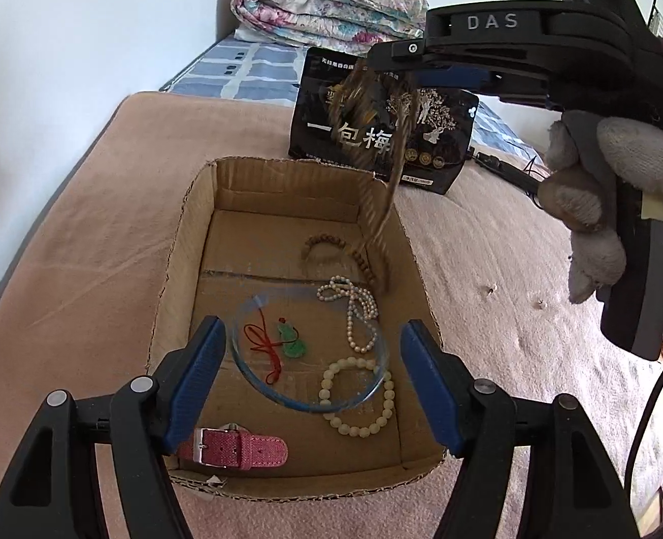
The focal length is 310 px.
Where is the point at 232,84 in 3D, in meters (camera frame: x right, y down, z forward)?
(-0.207, -0.393, 0.559)

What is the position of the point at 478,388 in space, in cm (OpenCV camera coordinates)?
(4.1, 3.4, 7.6)

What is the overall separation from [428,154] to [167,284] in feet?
1.146

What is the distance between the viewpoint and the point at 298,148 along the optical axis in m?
0.383

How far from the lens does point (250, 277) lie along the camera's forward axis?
262 mm

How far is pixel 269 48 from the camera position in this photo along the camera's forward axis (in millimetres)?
806

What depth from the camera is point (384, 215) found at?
0.283 meters

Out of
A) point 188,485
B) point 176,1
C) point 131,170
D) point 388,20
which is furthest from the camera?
point 388,20

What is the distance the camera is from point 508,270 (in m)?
0.358

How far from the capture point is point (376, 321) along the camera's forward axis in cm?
26.5

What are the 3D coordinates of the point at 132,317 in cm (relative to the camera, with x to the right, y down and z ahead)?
(-15.8, 4.2, 21.2)

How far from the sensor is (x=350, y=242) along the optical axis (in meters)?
0.313

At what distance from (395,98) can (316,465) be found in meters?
0.390

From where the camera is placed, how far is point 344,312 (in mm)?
264

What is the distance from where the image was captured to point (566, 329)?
1.039 feet

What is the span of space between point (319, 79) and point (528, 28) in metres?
0.309

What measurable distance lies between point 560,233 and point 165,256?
2.018ft

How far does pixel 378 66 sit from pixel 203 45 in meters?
0.871

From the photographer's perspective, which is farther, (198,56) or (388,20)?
(388,20)

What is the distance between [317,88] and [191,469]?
0.396 m

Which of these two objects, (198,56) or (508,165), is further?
(198,56)

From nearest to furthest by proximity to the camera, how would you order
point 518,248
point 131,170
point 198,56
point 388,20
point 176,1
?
point 131,170, point 518,248, point 176,1, point 198,56, point 388,20
